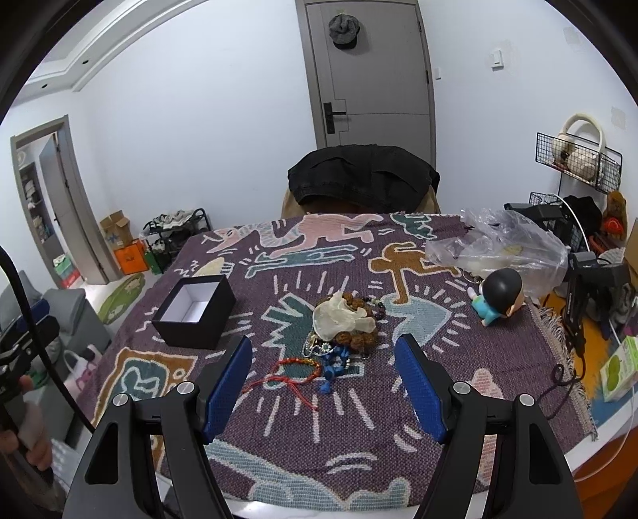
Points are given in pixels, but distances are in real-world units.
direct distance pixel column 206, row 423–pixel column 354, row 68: 74.0 inches
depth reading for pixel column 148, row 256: 77.2 inches
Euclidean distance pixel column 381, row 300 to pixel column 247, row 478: 12.4 inches
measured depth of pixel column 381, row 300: 15.1 inches
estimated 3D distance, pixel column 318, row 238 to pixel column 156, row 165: 78.5 inches
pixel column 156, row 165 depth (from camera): 64.3 inches
